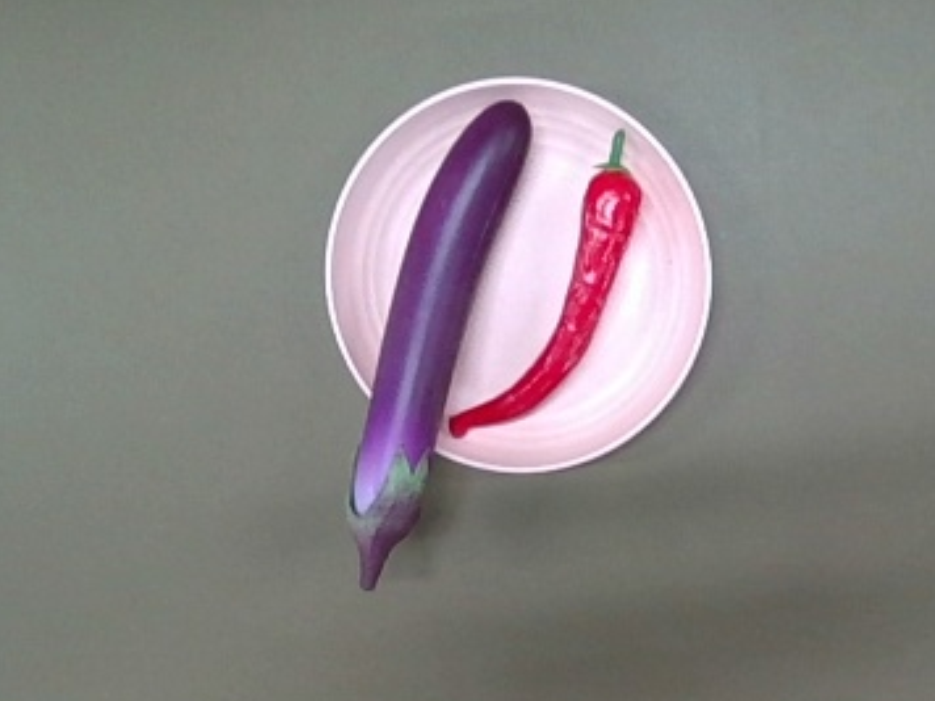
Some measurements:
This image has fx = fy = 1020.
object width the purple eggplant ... 4 cm
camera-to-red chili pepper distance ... 51 cm
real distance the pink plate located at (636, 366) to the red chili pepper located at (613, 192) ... 9 cm
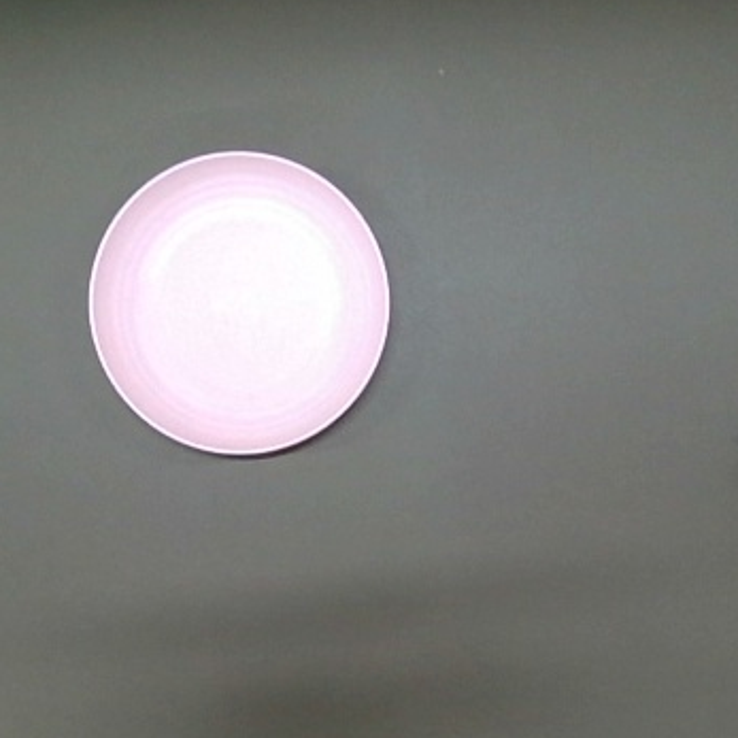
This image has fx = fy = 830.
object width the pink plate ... 20 cm
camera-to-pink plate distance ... 56 cm
